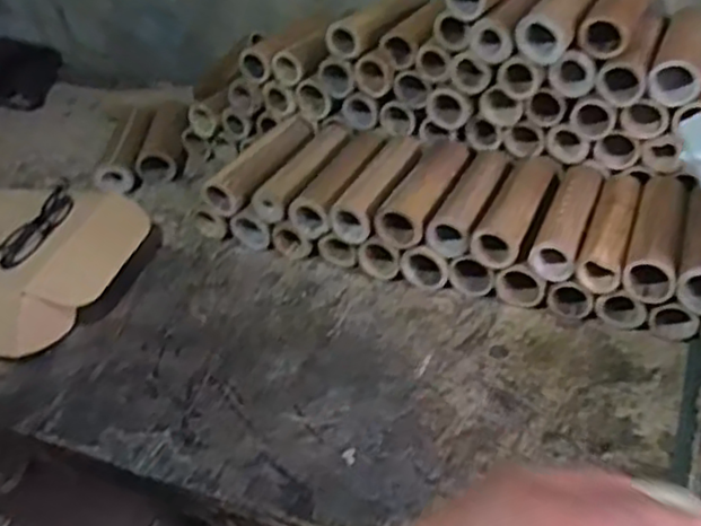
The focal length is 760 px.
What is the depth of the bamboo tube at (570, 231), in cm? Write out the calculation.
Edge pixels: (584, 165), (545, 280)
Real span ≈ 14.0 cm
Apparent span = √((584 − 545)² + (280 − 165)²) = 121 px
Depth = focal length × real span ÷ apparent span = 760 × 14.0 ÷ 121 = 87.9 cm
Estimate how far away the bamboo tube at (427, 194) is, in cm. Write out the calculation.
Edge pixels: (455, 141), (391, 247)
Real span ≈ 15.3 cm
Apparent span = √((455 − 391)² + (247 − 141)²) = 124 px
Depth = focal length × real span ÷ apparent span = 760 × 15.3 ÷ 124 = 93.8 cm
